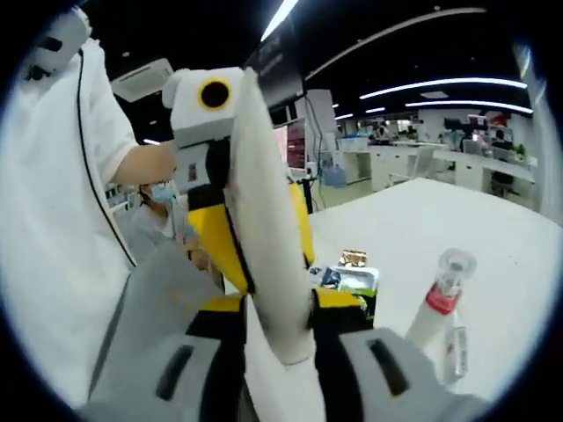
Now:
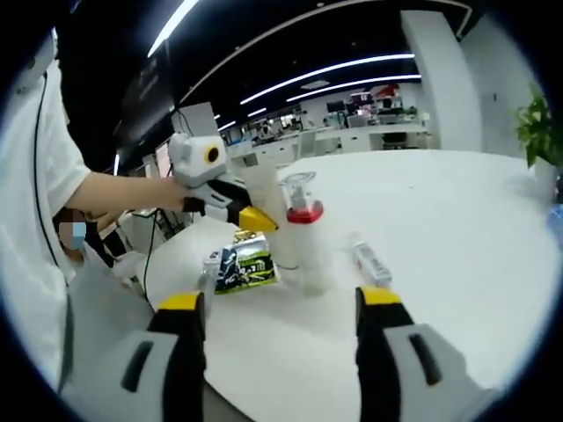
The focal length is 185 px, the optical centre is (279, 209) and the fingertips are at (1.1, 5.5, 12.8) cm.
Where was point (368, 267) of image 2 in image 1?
[456, 357]
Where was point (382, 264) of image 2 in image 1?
[466, 358]
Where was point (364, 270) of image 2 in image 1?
[451, 357]
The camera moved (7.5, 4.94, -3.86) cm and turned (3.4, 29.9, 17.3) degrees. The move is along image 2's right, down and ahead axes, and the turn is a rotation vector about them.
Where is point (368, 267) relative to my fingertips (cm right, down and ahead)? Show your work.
Same point in image 1: (456, 357)
Lens distortion: too large to triangulate
Depth by eye: about 22.4 cm
Right of the camera: about 12.1 cm
Down from the camera: about 7.9 cm
Offset = (right, down, depth) - fingertips = (12.1, 7.9, 22.4) - (1.1, 5.5, 12.8) = (11.0, 2.4, 9.6) cm
Between the fingers? no
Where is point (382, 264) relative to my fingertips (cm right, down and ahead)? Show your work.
Same point in image 1: (466, 358)
Lens distortion: too large to triangulate
Depth by eye: about 21.7 cm
Right of the camera: about 14.0 cm
Down from the camera: about 7.4 cm
Offset = (right, down, depth) - fingertips = (14.0, 7.4, 21.7) - (1.1, 5.5, 12.8) = (12.9, 1.9, 8.9) cm
Between the fingers? no
